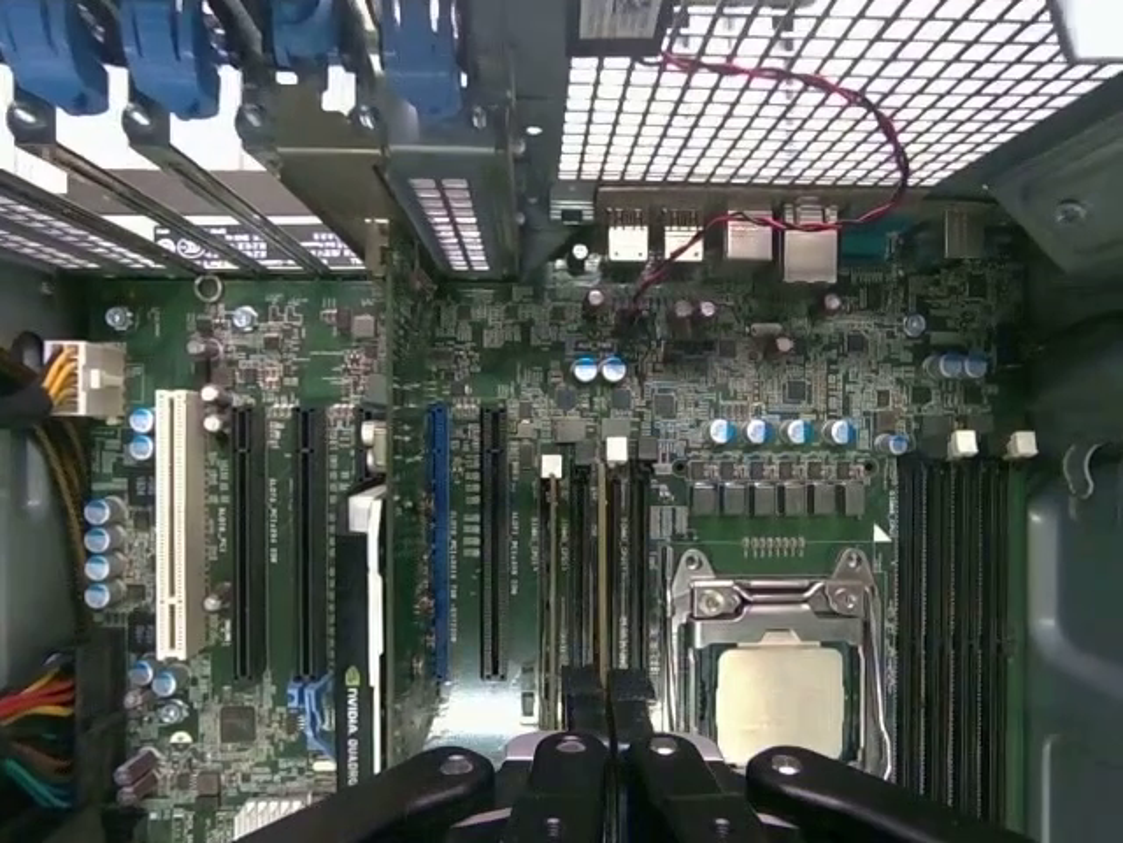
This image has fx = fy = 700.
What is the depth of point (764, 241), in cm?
21.1
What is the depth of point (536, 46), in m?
0.113
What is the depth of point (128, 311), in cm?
23.1
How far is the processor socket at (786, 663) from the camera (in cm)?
24.1
